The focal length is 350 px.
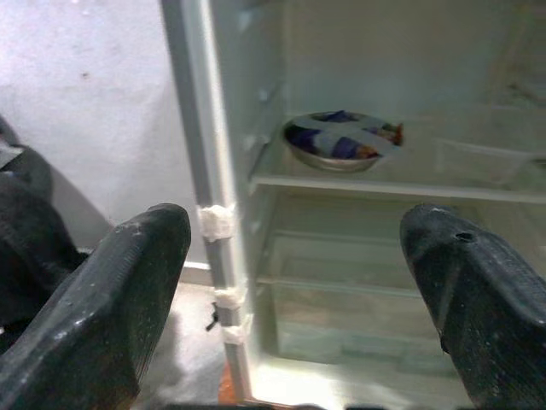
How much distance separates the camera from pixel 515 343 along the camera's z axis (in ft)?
0.192

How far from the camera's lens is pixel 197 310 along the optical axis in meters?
1.014

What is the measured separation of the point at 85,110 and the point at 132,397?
0.896 metres

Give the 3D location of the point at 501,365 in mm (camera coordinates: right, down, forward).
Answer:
(41, 29, 63)

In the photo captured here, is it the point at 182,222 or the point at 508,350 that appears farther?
the point at 182,222

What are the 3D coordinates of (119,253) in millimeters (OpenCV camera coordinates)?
(-30, 9, 66)

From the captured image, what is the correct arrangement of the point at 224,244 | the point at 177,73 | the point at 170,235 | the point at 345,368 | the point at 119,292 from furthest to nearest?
1. the point at 345,368
2. the point at 224,244
3. the point at 177,73
4. the point at 170,235
5. the point at 119,292

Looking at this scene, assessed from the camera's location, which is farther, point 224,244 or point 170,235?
point 224,244

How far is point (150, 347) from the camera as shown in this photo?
77 millimetres

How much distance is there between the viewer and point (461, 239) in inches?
2.92

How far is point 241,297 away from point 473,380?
0.407 m

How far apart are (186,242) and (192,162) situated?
0.808ft

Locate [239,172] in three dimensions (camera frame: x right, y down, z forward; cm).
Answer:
(-4.1, -3.7, 39.1)

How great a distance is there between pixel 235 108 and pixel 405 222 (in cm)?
28.9

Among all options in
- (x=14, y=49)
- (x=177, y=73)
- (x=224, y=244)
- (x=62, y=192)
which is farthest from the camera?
(x=62, y=192)

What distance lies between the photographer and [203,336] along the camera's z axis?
948 mm

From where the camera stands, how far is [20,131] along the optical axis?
883 millimetres

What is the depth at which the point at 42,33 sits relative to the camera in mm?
726

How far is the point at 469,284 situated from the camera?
0.070 m

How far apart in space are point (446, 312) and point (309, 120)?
0.470 metres

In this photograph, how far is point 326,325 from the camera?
590 millimetres

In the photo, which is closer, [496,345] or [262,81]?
[496,345]

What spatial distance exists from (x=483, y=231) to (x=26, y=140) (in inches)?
42.87
